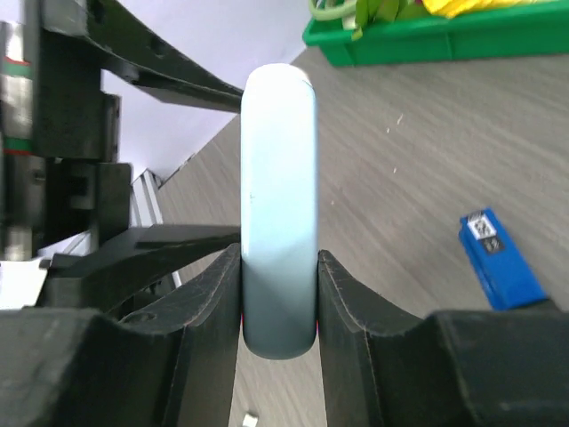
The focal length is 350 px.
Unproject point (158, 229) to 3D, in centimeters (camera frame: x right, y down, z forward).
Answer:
(-7.4, 0.9, 20.3)

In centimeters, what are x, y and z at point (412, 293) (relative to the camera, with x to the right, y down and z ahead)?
(10.7, 6.8, 29.5)

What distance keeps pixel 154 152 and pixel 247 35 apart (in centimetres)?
25.6

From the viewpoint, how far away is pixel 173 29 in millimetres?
501

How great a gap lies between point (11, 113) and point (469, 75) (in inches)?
15.52

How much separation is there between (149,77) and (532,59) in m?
0.362

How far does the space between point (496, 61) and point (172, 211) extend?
1.511 feet

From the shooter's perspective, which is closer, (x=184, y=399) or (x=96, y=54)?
(x=184, y=399)

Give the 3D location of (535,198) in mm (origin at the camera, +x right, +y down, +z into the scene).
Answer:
(201, -12, 278)

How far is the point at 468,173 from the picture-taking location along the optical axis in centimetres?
31.7

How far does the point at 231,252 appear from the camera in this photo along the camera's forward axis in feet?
0.445

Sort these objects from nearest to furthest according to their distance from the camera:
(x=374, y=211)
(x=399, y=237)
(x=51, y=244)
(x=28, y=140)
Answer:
(x=28, y=140)
(x=51, y=244)
(x=399, y=237)
(x=374, y=211)

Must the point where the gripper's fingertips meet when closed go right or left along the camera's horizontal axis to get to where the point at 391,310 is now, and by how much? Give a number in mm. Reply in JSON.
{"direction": "right", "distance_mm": 28}

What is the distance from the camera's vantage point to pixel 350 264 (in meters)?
0.338

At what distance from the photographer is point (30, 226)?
0.126m

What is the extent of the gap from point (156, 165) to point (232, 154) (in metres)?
0.193

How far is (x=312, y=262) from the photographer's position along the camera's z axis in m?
0.125

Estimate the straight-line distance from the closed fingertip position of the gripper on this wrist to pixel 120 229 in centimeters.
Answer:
9.2

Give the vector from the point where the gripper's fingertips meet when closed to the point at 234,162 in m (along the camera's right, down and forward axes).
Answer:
(-0.073, -0.093, 0.363)

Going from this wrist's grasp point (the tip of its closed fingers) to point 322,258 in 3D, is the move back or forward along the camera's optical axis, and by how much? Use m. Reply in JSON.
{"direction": "back", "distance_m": 0.020}

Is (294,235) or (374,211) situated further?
(374,211)

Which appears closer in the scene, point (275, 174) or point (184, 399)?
point (184, 399)

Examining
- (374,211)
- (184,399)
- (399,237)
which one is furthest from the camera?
(374,211)

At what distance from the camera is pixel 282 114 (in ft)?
0.397

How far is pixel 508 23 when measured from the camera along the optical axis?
0.991 feet

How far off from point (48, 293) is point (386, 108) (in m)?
0.375

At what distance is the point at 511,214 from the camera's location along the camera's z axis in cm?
28.1
